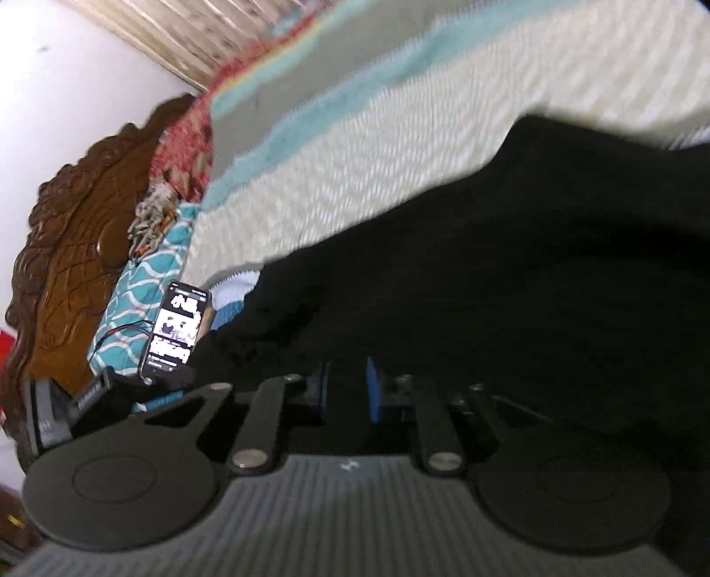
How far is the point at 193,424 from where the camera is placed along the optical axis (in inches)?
2.57

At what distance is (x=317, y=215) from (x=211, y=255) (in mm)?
219

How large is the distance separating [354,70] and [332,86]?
0.044m

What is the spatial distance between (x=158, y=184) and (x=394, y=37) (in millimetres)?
718

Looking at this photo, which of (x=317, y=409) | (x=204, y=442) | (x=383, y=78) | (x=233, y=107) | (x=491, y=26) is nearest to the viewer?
(x=204, y=442)

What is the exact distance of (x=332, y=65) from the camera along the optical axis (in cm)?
42.7

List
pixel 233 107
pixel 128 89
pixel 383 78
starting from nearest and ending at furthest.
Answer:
pixel 383 78 < pixel 233 107 < pixel 128 89

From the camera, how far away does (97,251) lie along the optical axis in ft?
2.513

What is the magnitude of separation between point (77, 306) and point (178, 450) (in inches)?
37.93

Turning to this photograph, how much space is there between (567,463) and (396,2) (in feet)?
1.789

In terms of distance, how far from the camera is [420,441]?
0.062 meters

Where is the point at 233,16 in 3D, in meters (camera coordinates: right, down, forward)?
(-0.456, -1.081, 0.944)

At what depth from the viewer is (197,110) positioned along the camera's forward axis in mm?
773

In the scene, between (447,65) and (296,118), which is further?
(296,118)

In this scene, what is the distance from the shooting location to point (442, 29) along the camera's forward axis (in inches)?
11.60

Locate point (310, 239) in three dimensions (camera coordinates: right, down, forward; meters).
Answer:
(-0.028, -0.036, 0.255)

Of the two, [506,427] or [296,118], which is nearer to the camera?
[506,427]

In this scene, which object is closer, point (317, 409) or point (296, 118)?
point (317, 409)

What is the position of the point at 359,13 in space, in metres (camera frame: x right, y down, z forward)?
(0.021, -0.439, 0.401)

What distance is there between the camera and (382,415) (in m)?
0.087

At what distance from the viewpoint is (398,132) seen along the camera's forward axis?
9.55 inches

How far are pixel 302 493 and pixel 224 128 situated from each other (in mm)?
742

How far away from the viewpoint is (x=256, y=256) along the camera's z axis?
312mm
